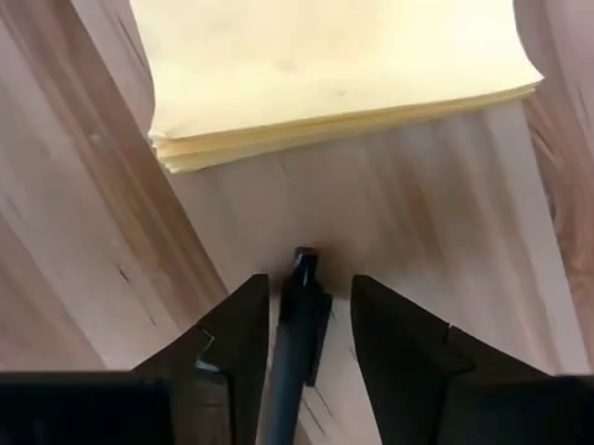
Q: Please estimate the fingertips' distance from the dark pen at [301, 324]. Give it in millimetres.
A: 9 millimetres
